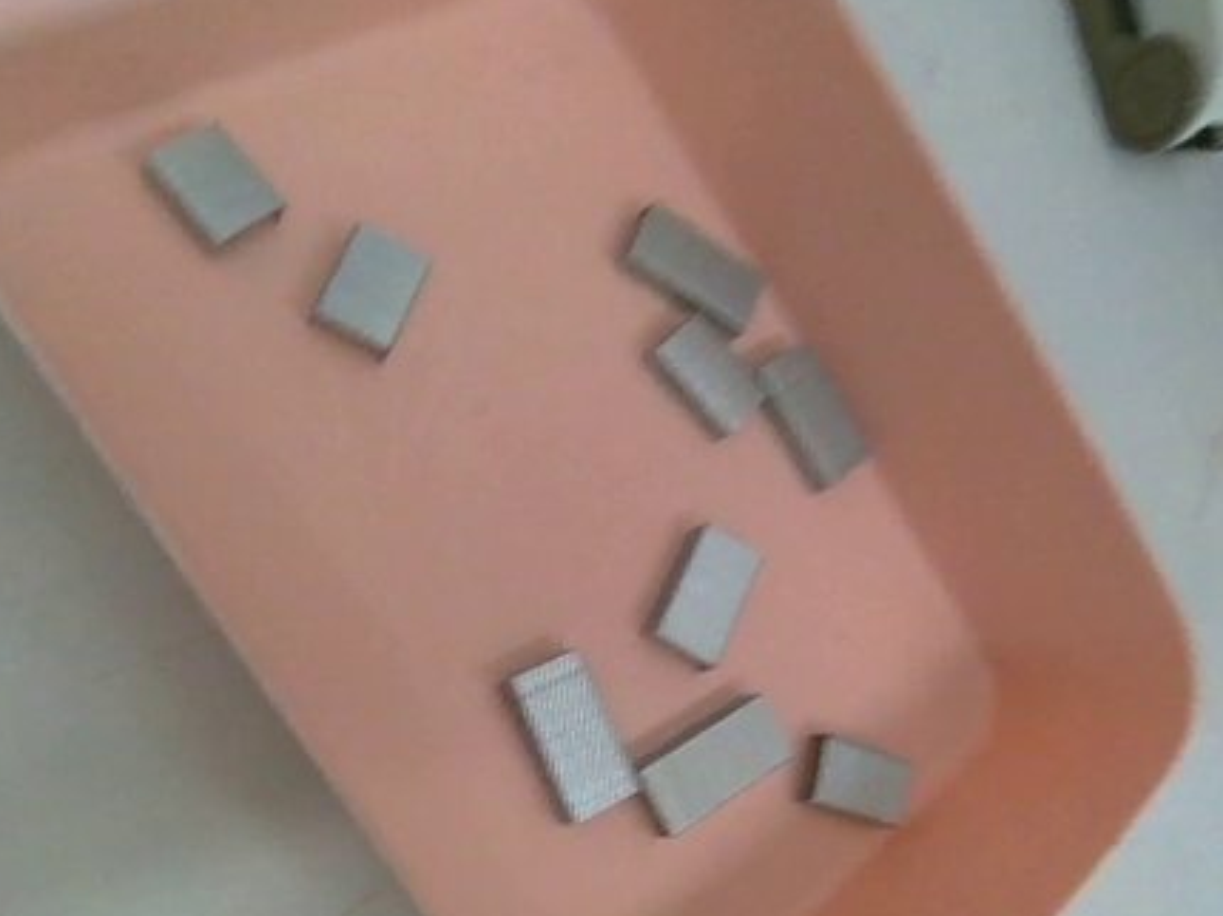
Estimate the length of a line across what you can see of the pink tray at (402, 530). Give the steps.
Real size ≈ 13.1 cm
Edge pixels: (238, 639), (927, 160)
Size in the image = sqrt((927 - 238)^2 + (639 - 160)^2) = 839 px
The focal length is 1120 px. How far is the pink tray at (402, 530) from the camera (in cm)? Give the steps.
Depth = focal length * real size / size in the image = 1120 * 13.1 / 839 = 17.5 cm
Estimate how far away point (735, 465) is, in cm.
20.4
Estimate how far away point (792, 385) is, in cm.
20.6
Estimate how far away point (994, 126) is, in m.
0.251
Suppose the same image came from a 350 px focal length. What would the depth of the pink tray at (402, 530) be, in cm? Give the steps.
Depth = focal length * real size / size in the image = 350 * 13.1 / 839 = 5.5 cm
